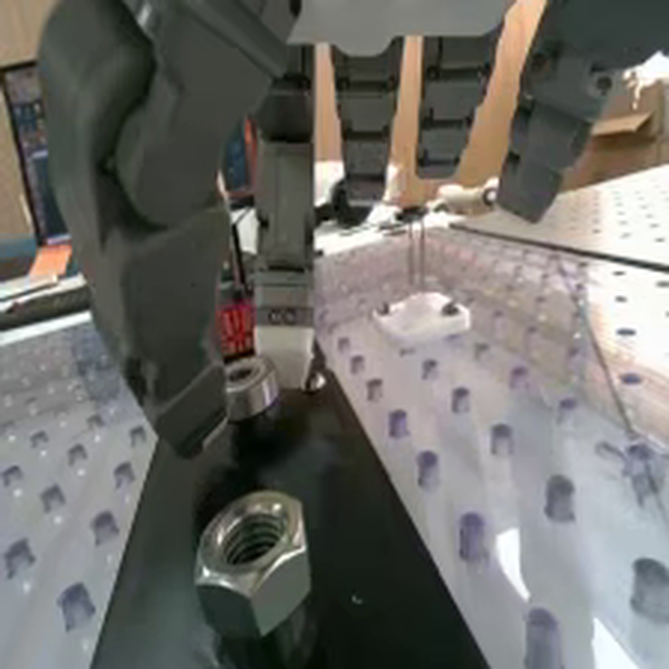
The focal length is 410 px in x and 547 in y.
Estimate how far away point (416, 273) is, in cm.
29.8
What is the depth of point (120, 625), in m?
0.082
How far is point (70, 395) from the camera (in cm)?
22.6
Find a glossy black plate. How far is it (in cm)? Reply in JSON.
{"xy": [350, 574], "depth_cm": 8.3}
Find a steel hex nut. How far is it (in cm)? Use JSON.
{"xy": [258, 562], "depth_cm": 6.5}
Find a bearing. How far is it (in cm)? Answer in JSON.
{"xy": [252, 386], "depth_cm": 12.8}
